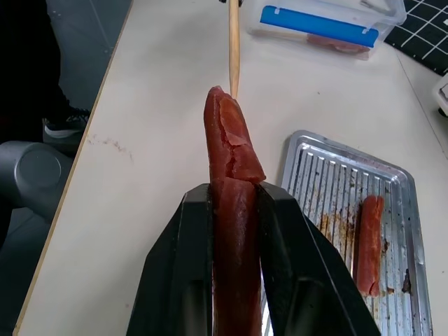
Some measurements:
If an object sitting exactly at the photo's centre swapped places with the sausage, which way would that object move, right or left?
[A] left
[B] right
[B]
In photo terms, if a rope tied to the sausage is pulled rightwards, does the sausage move away from the centre or toward the centre?
[A] toward the centre
[B] away from the centre
[B]
To move the tray @ (x=329, y=176) off the picture by the shortest route, should it be slid right or left?
[A] right
[B] left
[A]
